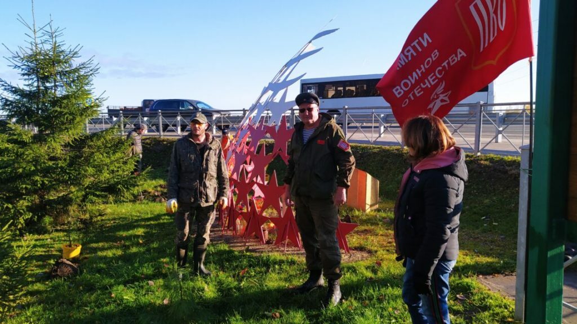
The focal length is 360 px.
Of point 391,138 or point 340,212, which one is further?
point 391,138

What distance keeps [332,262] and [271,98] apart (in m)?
2.76

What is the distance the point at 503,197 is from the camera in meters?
6.90

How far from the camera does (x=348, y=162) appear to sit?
3.29 meters

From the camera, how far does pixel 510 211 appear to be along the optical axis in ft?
20.9

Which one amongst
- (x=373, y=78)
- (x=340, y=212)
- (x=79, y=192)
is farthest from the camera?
(x=373, y=78)

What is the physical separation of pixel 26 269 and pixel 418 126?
3.42 m

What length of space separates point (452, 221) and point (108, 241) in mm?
5304

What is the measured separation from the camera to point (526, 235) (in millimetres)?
2895

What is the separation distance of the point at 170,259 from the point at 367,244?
106 inches

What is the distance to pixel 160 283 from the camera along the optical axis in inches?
154

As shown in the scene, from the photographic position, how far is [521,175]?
2.85m

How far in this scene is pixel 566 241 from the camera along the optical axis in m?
1.55

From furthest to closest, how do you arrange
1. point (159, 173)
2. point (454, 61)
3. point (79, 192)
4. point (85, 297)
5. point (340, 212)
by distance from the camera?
point (159, 173) → point (340, 212) → point (79, 192) → point (85, 297) → point (454, 61)

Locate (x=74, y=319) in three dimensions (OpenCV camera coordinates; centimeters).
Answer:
(-193, 142, 329)

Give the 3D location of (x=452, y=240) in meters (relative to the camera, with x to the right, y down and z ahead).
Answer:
(1.00, 0.48, 2.23)

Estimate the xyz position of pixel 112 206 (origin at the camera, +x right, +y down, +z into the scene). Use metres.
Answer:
(-3.86, 0.97, 8.01)

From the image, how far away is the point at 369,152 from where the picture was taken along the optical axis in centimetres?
1101

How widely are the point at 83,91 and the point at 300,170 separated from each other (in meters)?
4.30

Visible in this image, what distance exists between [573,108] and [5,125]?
6.99 m

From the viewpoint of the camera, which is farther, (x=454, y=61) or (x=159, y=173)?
(x=159, y=173)

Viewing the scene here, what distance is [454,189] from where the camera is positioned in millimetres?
2021

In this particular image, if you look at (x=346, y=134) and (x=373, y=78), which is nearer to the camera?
(x=346, y=134)
